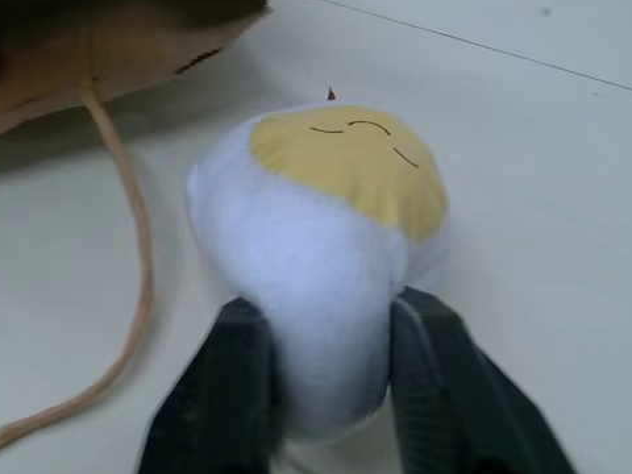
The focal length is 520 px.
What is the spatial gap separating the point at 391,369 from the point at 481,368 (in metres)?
0.021

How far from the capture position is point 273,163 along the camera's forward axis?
0.102 metres

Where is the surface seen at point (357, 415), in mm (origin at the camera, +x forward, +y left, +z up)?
(86, -7, -30)

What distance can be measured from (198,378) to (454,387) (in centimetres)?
3.3

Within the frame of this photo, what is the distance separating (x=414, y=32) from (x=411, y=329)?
0.220 metres

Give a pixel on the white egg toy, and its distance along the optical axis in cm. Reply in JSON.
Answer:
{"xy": [315, 256], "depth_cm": 8.4}

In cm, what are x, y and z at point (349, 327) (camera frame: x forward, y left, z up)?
(8.1, -0.5, -1.4)

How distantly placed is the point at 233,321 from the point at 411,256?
0.040 meters

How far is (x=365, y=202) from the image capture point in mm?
95

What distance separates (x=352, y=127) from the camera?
0.119m

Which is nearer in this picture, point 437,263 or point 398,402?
point 398,402

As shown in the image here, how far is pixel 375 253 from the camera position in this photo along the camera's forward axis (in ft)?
0.291

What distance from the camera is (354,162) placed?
0.338 ft

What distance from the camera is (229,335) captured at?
0.072 metres

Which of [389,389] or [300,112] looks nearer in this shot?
[389,389]

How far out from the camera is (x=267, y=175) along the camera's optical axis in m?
0.099

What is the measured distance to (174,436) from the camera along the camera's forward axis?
0.065m
